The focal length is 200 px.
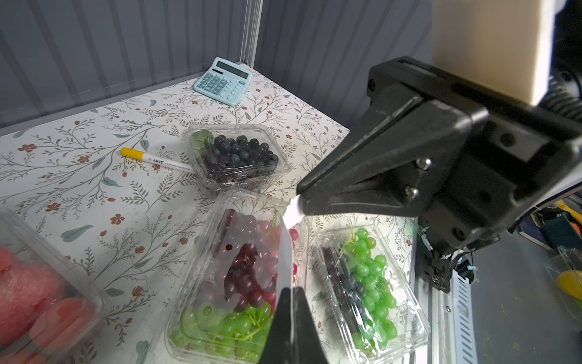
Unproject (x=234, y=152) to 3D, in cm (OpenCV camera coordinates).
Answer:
(-10.5, -5.0, 37.8)

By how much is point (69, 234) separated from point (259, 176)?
273 millimetres

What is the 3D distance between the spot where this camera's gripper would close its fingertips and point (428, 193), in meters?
0.090

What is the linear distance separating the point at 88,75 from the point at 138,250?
381mm

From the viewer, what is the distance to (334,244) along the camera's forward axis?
35.4 centimetres

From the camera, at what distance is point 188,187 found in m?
0.377

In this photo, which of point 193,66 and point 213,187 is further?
point 193,66

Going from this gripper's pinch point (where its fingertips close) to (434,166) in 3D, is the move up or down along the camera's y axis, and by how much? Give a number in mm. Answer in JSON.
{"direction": "up", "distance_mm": 57}

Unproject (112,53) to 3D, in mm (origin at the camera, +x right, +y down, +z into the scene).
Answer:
(-383, -257, 435)

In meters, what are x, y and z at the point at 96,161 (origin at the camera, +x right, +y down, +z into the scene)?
(-0.335, -0.033, 0.350)

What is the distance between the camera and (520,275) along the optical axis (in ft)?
1.654

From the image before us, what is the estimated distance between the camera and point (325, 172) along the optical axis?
0.108 m

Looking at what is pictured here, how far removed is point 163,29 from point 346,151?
618mm

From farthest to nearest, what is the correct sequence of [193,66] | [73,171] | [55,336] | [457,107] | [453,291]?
[193,66] > [453,291] > [73,171] > [55,336] > [457,107]

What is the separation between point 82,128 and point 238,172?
1.034 ft

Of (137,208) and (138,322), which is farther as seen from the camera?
(137,208)

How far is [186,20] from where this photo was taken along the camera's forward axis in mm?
533

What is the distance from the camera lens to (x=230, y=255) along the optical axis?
0.866 ft

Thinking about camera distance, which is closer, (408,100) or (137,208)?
(408,100)

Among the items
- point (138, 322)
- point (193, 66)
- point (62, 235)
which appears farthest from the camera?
point (193, 66)

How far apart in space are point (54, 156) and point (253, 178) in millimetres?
324

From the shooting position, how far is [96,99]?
45.4cm

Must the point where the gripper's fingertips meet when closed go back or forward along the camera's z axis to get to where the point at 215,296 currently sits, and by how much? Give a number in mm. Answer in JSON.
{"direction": "forward", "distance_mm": 143}

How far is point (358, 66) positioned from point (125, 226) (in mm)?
688

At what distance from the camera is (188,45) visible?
1.897 ft

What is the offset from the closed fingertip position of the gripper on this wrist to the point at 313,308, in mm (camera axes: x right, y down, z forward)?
(34, 132, 218)

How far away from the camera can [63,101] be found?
408 mm
